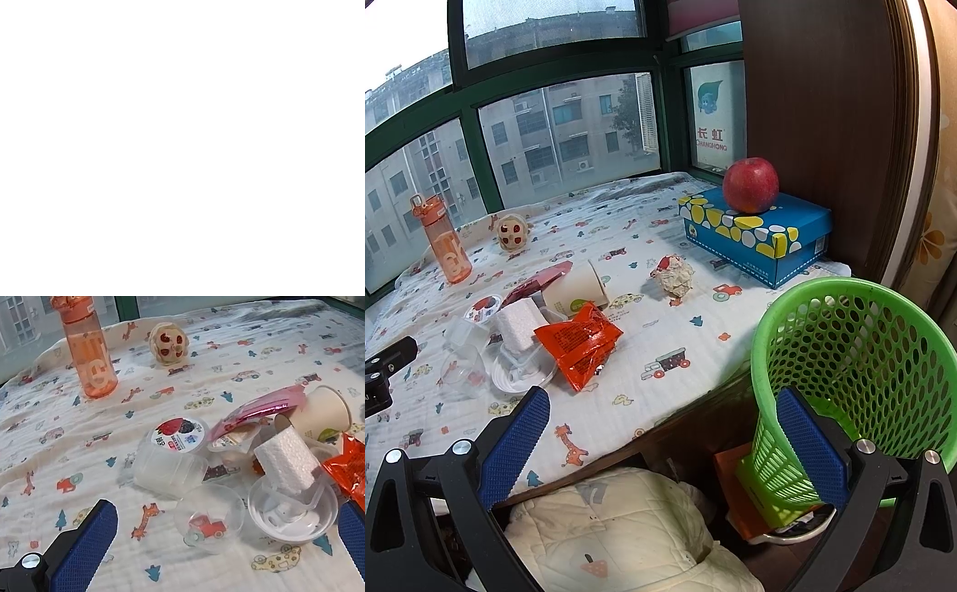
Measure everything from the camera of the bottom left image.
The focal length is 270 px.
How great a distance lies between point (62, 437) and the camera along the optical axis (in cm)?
43.7

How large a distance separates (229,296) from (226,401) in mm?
512

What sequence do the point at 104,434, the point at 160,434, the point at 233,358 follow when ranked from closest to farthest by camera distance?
the point at 160,434, the point at 104,434, the point at 233,358

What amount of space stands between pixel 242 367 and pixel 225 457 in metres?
0.262

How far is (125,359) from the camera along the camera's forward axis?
24.86 inches

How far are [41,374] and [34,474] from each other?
1.252ft

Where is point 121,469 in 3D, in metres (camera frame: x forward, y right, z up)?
(0.373, -0.085, -0.036)

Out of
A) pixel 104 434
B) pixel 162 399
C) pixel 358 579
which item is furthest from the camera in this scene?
pixel 162 399

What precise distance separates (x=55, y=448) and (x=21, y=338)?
0.426 meters

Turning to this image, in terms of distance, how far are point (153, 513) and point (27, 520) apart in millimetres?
190

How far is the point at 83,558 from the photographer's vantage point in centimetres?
8.7

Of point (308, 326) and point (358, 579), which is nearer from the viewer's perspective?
point (358, 579)

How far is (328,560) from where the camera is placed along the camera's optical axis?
221mm

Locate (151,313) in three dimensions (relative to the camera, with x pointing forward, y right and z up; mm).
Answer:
(717, -98, 366)

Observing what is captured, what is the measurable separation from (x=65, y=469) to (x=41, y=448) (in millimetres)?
76

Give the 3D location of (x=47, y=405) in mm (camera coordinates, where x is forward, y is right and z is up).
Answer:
(543, -299, 78)

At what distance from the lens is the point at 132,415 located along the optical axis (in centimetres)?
46.1

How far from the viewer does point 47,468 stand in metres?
0.401

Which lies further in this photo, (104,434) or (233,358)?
(233,358)

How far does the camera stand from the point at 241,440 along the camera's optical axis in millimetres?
322

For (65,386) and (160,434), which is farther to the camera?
(65,386)

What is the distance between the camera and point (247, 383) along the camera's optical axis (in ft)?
1.542

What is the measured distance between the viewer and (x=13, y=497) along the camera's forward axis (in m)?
0.368
